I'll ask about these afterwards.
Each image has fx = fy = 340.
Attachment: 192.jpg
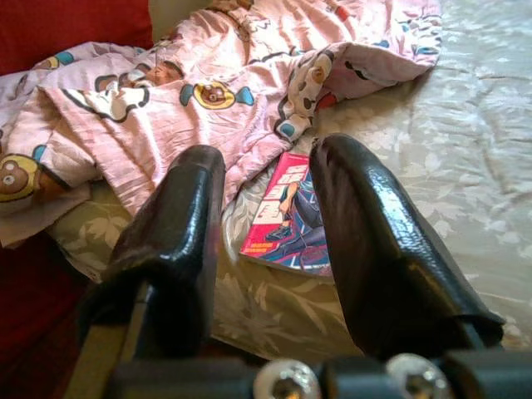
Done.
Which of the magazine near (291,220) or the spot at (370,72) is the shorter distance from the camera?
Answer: The magazine near (291,220).
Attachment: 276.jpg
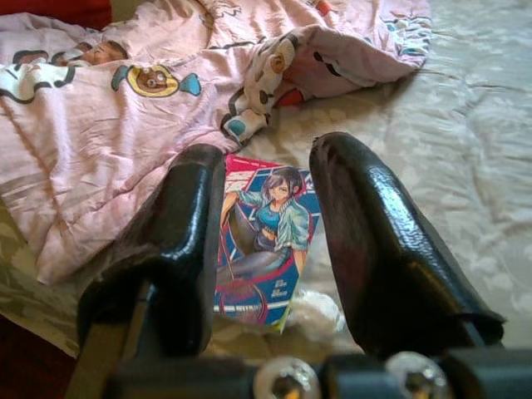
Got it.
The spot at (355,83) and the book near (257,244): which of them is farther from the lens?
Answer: The spot at (355,83).
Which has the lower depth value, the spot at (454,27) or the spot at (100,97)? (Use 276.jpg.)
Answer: The spot at (100,97).
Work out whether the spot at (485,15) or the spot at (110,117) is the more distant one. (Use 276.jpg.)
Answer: The spot at (485,15).
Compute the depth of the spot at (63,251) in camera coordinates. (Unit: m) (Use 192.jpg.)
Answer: 0.617 metres.
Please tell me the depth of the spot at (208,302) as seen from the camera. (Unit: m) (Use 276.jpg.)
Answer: 0.077 metres.
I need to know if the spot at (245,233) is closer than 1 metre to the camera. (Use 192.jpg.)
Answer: Yep.
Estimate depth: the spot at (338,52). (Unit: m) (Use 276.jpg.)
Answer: 0.503 metres.
